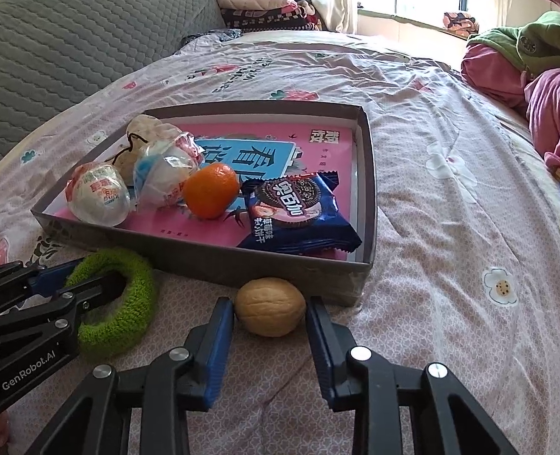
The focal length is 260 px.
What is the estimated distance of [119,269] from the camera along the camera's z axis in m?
0.14

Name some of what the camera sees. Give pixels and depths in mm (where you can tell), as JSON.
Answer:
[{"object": "walnut", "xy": [269, 301], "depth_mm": 110}, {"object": "green ring", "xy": [133, 284]}, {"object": "grey quilted headboard", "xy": [40, 46]}]

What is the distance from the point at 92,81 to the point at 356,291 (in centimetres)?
101.2

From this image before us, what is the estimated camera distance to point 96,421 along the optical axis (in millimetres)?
38

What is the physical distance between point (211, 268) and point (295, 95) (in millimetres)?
339

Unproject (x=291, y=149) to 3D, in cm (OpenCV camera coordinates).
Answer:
(1.2, -7.8, 25.1)

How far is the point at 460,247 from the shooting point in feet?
0.52

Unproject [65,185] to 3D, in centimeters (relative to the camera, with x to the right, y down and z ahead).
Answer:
(-23.5, -5.0, 21.4)

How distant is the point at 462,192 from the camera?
0.20 metres

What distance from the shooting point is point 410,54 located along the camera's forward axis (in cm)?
67.3

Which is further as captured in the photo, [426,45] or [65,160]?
[426,45]

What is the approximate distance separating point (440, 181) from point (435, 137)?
0.343 ft

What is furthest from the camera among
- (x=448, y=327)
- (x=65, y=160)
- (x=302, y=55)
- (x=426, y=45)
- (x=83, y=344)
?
(x=426, y=45)

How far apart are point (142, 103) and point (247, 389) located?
0.49 metres

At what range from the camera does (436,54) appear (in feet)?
6.10

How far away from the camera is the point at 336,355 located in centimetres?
7.2

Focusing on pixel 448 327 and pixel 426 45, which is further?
pixel 426 45

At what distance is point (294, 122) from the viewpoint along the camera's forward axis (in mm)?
292
